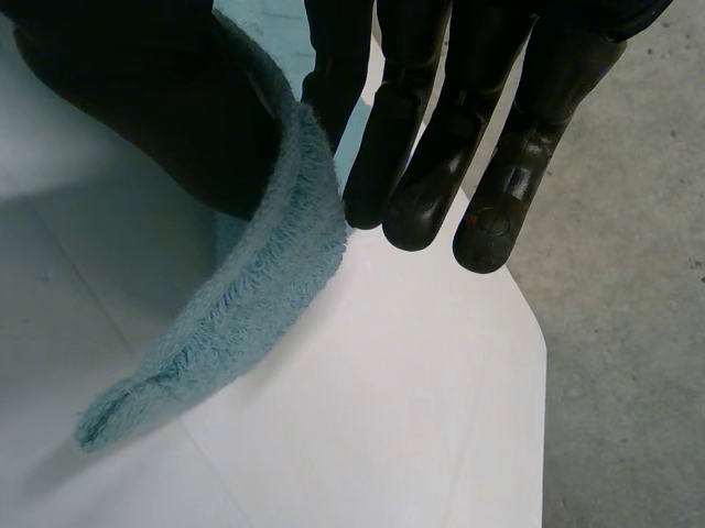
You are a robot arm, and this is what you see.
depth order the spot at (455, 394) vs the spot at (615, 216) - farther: spot at (615, 216)
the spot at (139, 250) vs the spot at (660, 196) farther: spot at (660, 196)
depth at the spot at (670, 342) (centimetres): 59.0
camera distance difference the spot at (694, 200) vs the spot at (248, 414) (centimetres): 33.5
